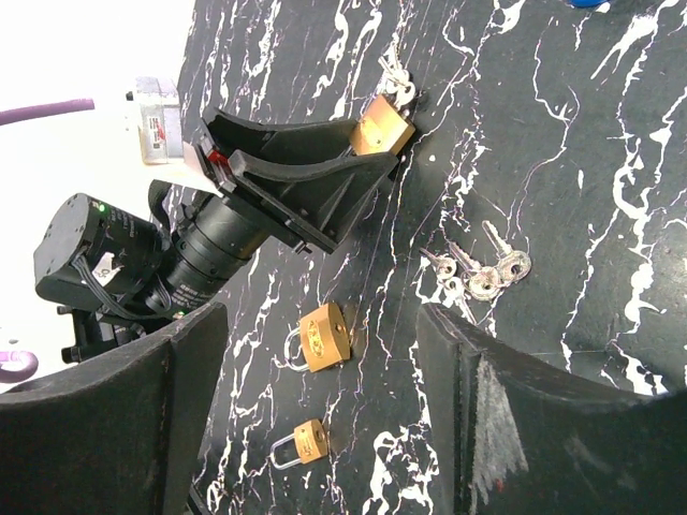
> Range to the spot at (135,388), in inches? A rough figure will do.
3 inches.
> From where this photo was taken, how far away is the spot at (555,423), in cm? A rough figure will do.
That's 6 centimeters.
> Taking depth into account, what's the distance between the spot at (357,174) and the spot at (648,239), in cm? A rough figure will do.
It comes to 18 centimeters.
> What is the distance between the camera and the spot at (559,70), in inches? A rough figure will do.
10 inches from the camera.
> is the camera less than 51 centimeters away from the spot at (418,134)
Yes
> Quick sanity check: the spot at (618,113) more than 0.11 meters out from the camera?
Yes
